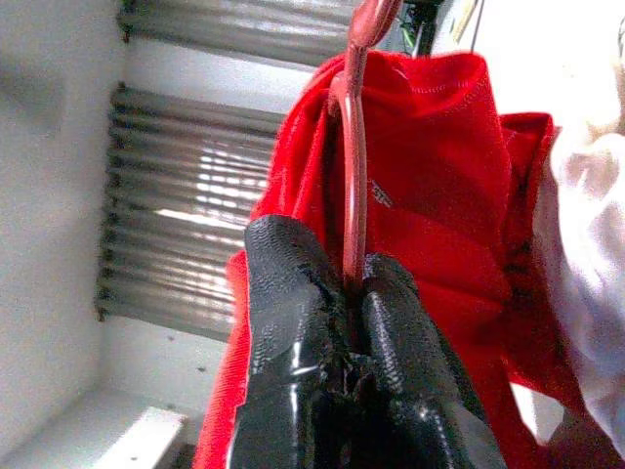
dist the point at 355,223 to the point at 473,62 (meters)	0.117
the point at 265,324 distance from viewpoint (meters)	0.064
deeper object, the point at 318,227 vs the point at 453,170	point at 453,170
